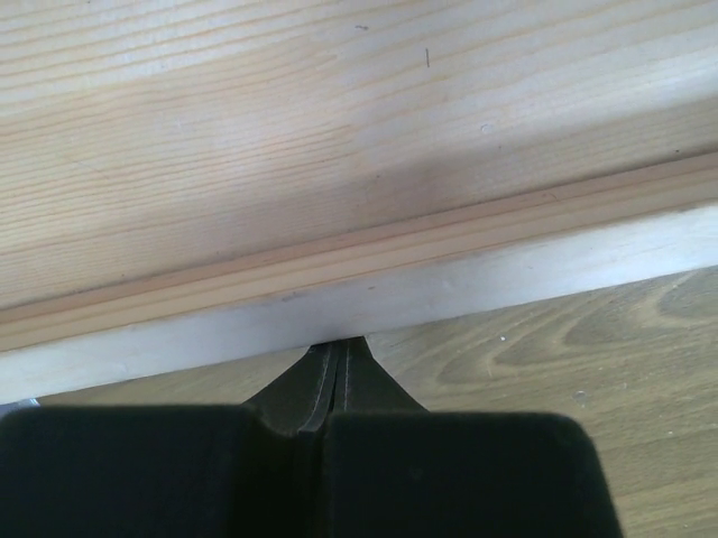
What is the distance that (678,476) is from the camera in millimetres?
193

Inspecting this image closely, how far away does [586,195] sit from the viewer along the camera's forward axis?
12.0 centimetres

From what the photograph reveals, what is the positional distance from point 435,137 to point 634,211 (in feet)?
0.178

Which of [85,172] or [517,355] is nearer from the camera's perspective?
[85,172]

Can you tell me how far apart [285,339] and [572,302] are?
0.358 feet

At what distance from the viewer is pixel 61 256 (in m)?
0.131

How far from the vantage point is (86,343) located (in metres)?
0.122

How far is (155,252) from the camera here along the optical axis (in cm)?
13.2

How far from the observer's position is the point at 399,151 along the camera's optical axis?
119 mm

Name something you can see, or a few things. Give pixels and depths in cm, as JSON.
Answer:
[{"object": "wooden tray", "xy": [338, 135], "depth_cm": 11.6}]

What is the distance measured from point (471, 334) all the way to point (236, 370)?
9.6cm

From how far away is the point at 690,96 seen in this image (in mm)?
115

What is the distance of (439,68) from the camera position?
0.355 feet

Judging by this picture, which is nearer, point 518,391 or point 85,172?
point 85,172

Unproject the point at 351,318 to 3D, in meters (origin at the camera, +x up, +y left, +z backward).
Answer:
(-0.012, 0.003, -0.119)

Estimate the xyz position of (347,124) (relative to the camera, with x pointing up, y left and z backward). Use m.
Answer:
(0.039, 0.004, -0.114)

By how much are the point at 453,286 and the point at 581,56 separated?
2.59 inches

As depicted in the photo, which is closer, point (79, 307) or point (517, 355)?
point (79, 307)
